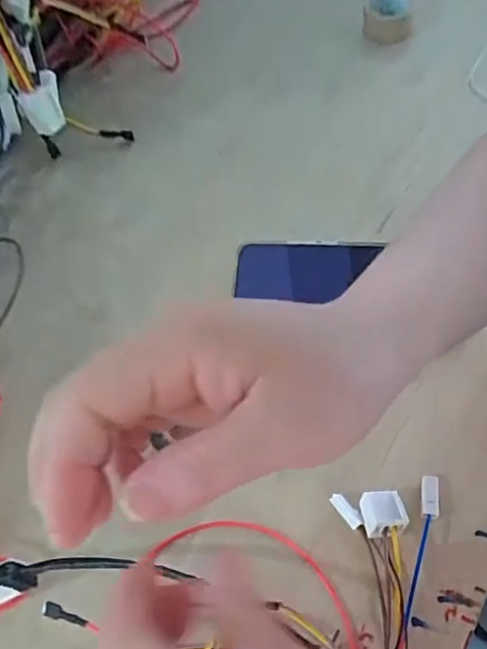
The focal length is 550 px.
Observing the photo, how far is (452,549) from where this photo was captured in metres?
0.284

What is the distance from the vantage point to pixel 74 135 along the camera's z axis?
559mm

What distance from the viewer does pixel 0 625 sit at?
12.56 inches

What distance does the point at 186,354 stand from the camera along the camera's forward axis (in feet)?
0.585

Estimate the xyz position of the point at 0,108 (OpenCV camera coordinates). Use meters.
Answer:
(-0.161, -0.135, 0.540)

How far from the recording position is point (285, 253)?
43.8cm

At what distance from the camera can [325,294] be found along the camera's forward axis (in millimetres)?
451

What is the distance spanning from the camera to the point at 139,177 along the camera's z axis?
53.1 centimetres

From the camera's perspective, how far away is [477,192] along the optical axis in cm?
26.9

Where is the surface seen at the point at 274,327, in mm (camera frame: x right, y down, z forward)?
(12, 4, 188)

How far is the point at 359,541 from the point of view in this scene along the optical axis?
0.298m

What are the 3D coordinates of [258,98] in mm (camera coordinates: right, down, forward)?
(26, -164, 540)

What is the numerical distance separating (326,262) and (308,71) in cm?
19.6
